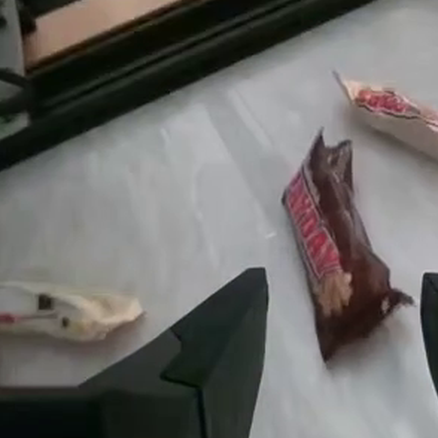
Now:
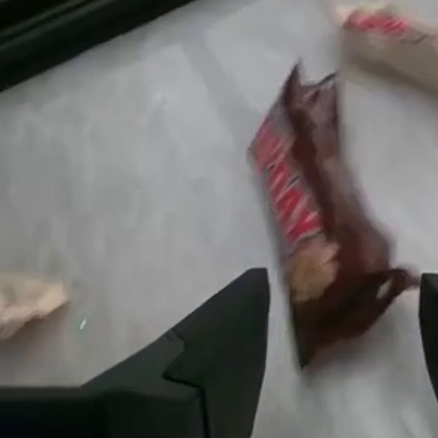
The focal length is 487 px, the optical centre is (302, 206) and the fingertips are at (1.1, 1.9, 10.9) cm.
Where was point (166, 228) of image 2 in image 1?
[219, 259]
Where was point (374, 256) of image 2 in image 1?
[379, 281]
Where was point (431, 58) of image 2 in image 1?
[422, 131]
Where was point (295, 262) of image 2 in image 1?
[323, 286]
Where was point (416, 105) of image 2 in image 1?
[410, 166]
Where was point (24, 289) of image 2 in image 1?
[115, 302]
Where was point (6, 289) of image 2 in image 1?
[103, 301]
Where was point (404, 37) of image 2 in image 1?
[401, 114]
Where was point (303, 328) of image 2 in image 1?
[328, 334]
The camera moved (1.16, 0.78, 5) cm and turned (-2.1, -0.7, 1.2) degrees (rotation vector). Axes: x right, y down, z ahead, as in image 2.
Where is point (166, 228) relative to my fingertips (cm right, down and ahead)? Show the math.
In image 1: (219, 259)
Lens distortion: small
Without the rotation = (219, 259) rotated by (2.1, 0.7, -1.2) degrees = (226, 243)
Disparity in x = 226 − 166 = 60 px
Pixels from centre = 226 − 302 = -76 px
Depth = (focal length × move right − pixels from centre × move ahead) / disparity = (487 × 1.16 − (-76) × 5) / 60 = (564.92 − (-380)) / 60 = 944.92 / 60 = 15.7 cm
Right of the camera = (x − centre x) × depth / focal length = (166 − 302) × 15.7 / 487 = -4.4 cm
Down from the camera = (y − centre y) × depth / focal length = (228 − 206) × 15.7 / 487 = 0.7 cm
Offset = (right, down, depth) − fingertips = (-4.4, 0.7, 15.7) − (1.1, 1.9, 10.9) = (-5.5, -1.2, 4.8) cm
Between the fingers? no
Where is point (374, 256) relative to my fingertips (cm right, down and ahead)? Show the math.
In image 1: (379, 281)
Lens distortion: small
Without the rotation = (379, 281) rotated by (2.1, 0.7, -1.2) degrees = (386, 261)
Disparity in x = 386 − 374 = 12 px
Pixels from centre = 386 − 302 = 84 px
Depth = (focal length × move right − pixels from centre × move ahead) / disparity = (487 × 1.16 − 84 × 5) / 12 = (564.92 − 420) / 12 = 144.92 / 12 = 12.1 cm
Right of the camera = (x − centre x) × depth / focal length = (374 − 302) × 12.1 / 487 = 1.8 cm
Down from the camera = (y − centre y) × depth / focal length = (256 − 206) × 12.1 / 487 = 1.2 cm
Offset = (right, down, depth) − fingertips = (1.8, 1.2, 12.1) − (1.1, 1.9, 10.9) = (0.7, -0.7, 1.2) cm
Between the fingers? maybe
